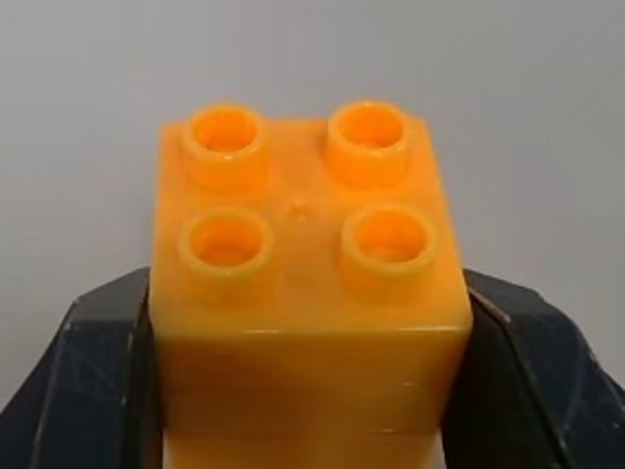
Is distance camera to the yellow-orange cube at [306, 298] smaller than 4.5 centimeters?
A: Yes
B: No
B

What's the camera's distance to the spot at pixel [311, 287]?
A: 4.5 centimeters
B: 8.5 centimeters
B

The spot at pixel [434, 179] is how far from the camera?
A: 5.5 centimeters
B: 9.5 centimeters
B

Find the distance between the spot at pixel [188, 296] and the camera.
A: 8.3 centimeters
B: 19.7 centimeters
C: 12.8 centimeters
D: 5.4 centimeters
A

Quick one: depth of the spot at pixel [295, 238]?
A: 4.8 centimeters
B: 1.4 centimeters
C: 2.5 centimeters
D: 8.9 centimeters
D

From this vantage point, how far off is the spot at pixel [522, 368]?
A: 7.6 centimeters
B: 12.6 centimeters
A

What is the depth value of the spot at pixel [205, 172]?
A: 18.3 centimeters
B: 73.3 centimeters
C: 9.2 centimeters
D: 36.6 centimeters
C

